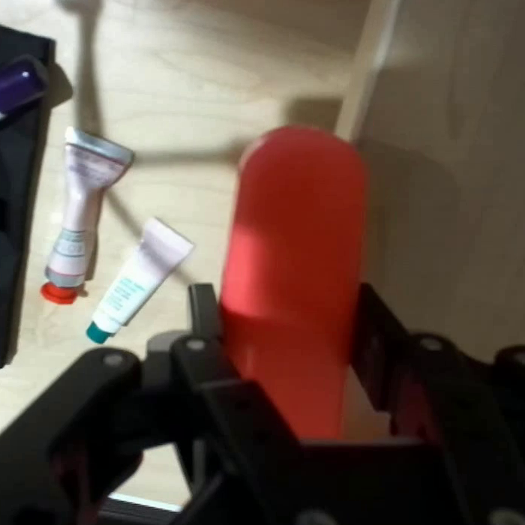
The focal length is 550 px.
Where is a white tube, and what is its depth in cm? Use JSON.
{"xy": [99, 159], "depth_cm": 24.0}
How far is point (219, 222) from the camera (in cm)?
25.7
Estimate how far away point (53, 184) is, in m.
0.254
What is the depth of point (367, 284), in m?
0.165
